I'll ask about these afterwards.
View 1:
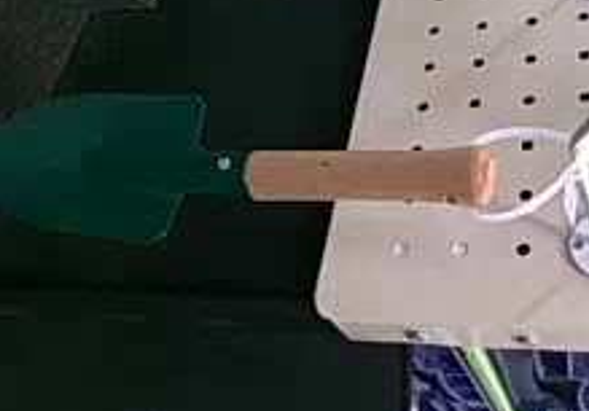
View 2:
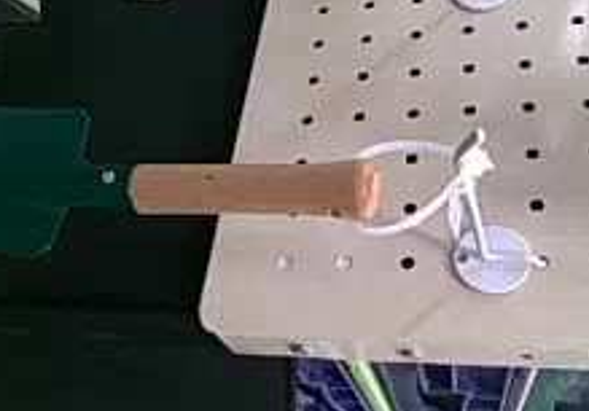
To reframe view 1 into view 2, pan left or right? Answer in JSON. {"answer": "right"}
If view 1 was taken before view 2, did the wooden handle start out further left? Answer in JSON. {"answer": "no"}
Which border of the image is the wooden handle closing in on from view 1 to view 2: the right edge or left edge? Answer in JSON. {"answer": "left edge"}
